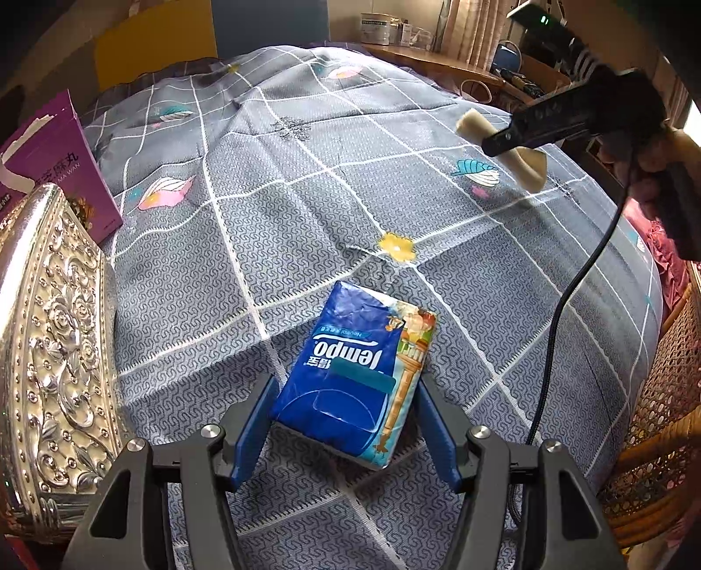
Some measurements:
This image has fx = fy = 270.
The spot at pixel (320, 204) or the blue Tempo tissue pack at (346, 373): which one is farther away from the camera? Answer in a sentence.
The spot at pixel (320, 204) is further away.
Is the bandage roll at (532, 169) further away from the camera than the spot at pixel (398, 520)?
Yes.
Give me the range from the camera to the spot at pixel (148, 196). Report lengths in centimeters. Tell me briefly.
Somewhere near 19.3 cm.
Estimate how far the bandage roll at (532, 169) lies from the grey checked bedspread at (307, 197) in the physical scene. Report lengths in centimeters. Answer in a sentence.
It comes to 25.8 cm.
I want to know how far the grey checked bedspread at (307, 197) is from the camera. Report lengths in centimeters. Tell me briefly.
Estimated at 19.9 cm.
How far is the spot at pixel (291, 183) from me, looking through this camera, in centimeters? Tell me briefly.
Approximately 20.7 cm.
